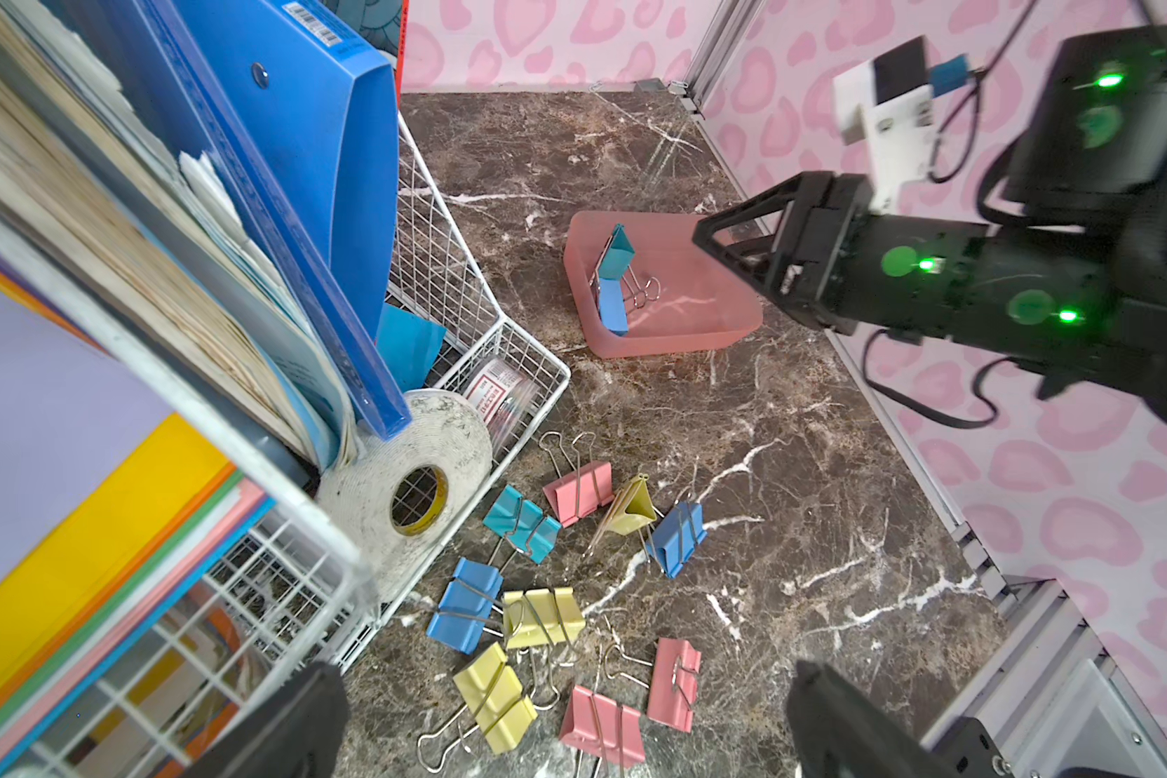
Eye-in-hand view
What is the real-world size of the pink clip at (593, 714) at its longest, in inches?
2
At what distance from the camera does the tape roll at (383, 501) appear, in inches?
10
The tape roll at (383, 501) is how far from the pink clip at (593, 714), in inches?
7
